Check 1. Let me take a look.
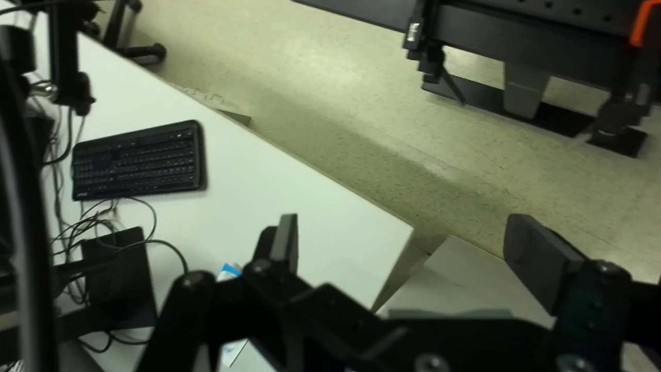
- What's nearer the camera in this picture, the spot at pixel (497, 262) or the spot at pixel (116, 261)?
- the spot at pixel (116, 261)
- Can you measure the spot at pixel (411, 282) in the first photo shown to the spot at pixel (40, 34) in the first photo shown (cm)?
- 125 cm
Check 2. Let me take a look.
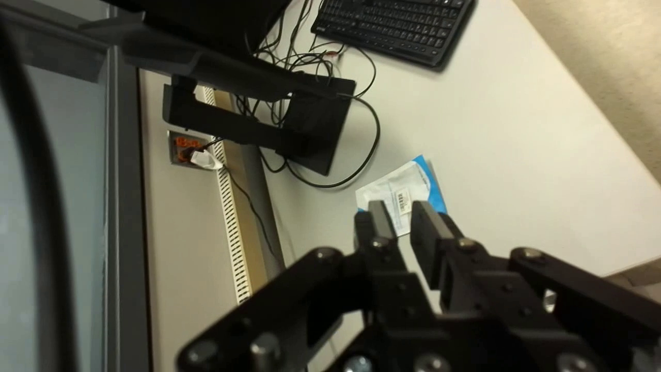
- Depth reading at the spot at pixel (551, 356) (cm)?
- 7 cm
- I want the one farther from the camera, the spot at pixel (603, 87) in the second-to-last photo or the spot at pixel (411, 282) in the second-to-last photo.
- the spot at pixel (411, 282) in the second-to-last photo
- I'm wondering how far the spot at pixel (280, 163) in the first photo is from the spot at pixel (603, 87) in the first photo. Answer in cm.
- 54 cm
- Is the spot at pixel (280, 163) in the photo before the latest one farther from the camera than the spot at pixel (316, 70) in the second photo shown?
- no
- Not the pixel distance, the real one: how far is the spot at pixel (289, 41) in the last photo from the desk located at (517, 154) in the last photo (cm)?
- 82 cm
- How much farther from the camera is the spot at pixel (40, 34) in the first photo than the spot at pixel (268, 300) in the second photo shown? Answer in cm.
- 101 cm
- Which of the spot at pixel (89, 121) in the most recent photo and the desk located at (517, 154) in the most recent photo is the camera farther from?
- the spot at pixel (89, 121) in the most recent photo
